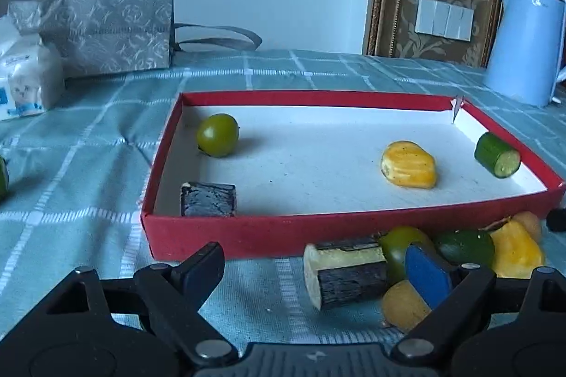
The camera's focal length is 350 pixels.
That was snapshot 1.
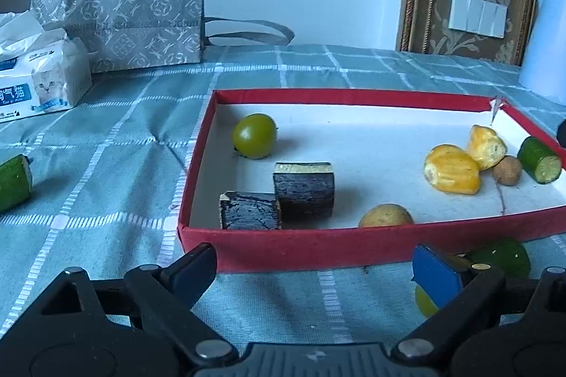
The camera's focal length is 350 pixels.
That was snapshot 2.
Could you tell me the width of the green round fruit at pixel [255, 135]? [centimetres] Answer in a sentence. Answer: The green round fruit at pixel [255, 135] has a width of 3.4 cm.
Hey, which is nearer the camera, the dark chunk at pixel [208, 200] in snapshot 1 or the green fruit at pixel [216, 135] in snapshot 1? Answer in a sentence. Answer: Between the dark chunk at pixel [208, 200] in snapshot 1 and the green fruit at pixel [216, 135] in snapshot 1, the one more in the foreground is the dark chunk.
